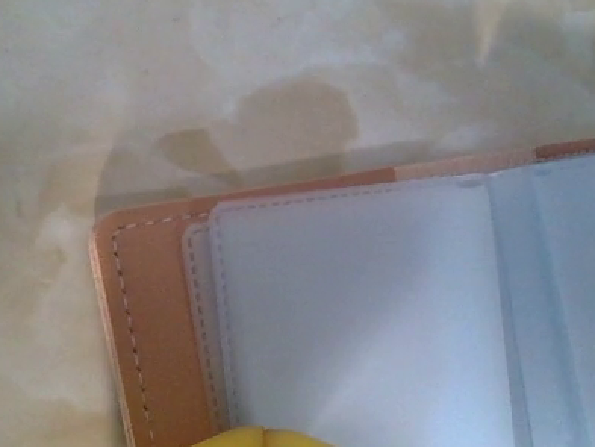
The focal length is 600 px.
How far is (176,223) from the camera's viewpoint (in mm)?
95

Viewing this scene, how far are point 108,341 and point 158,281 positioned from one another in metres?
0.012

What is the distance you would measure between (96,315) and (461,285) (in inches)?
2.73

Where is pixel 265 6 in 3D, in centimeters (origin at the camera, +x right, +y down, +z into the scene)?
(-0.6, -3.9, 10.9)

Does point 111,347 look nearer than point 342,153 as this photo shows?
Yes

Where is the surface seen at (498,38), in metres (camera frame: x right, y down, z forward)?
(0.046, -0.042, 0.140)

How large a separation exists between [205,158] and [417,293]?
0.047m

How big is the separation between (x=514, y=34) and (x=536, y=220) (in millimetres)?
44

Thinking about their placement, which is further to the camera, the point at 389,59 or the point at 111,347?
the point at 389,59

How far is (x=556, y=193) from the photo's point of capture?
0.137m

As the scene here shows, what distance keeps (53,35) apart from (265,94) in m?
0.037

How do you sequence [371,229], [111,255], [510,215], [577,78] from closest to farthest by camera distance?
1. [111,255]
2. [371,229]
3. [510,215]
4. [577,78]

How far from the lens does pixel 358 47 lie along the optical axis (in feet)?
0.391

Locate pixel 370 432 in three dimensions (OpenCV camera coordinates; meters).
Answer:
(0.013, 0.037, 0.105)

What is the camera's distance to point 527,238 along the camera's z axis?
0.429ft

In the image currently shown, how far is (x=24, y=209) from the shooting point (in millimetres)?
85

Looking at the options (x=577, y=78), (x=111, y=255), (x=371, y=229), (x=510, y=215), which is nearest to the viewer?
(x=111, y=255)

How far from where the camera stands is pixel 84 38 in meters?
0.092

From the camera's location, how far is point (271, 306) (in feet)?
0.326

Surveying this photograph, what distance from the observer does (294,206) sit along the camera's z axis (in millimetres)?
103

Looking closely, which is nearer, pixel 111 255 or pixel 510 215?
pixel 111 255

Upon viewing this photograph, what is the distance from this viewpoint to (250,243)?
9.9cm

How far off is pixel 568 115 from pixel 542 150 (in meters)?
0.014
